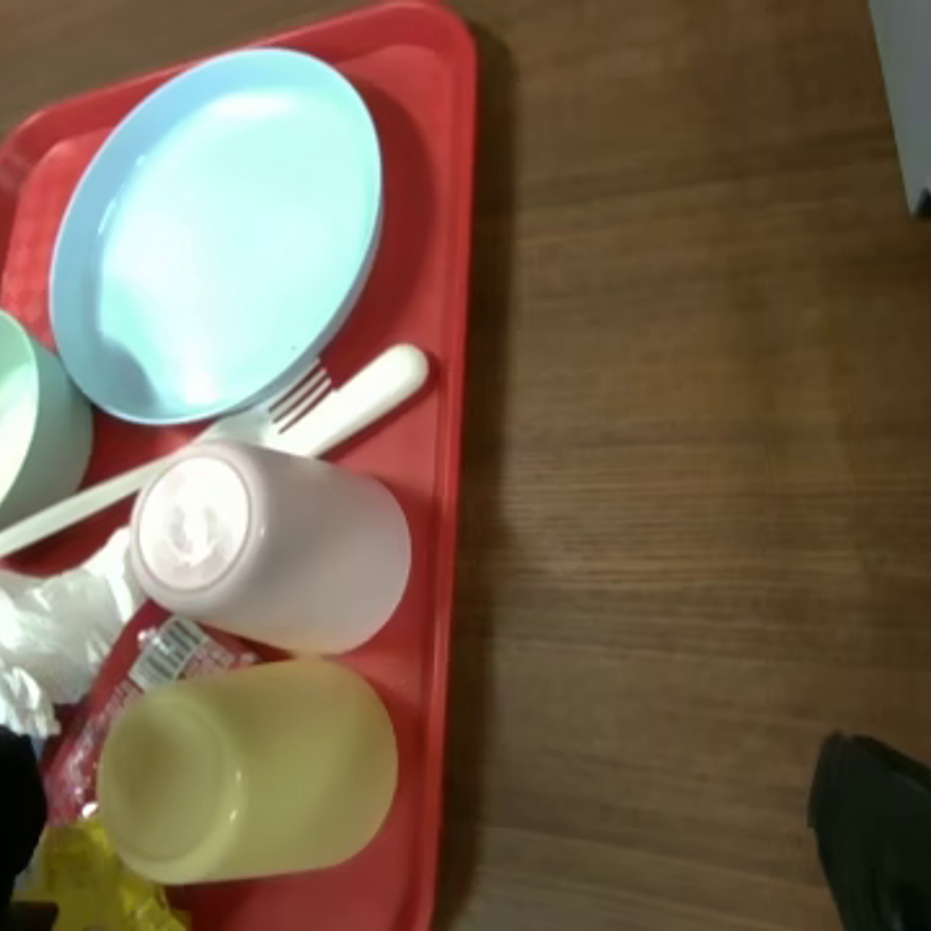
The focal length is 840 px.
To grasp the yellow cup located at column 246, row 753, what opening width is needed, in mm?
Just about 60 mm.
